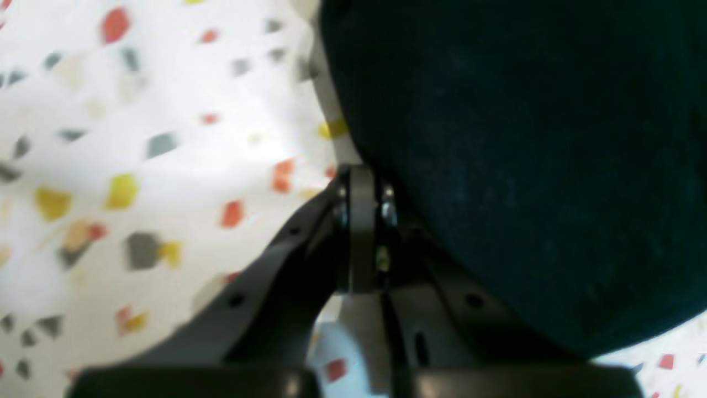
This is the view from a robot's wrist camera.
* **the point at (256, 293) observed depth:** 65 millimetres
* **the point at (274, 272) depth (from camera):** 72 millimetres
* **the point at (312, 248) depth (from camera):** 83 millimetres
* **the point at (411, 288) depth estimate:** 84 millimetres
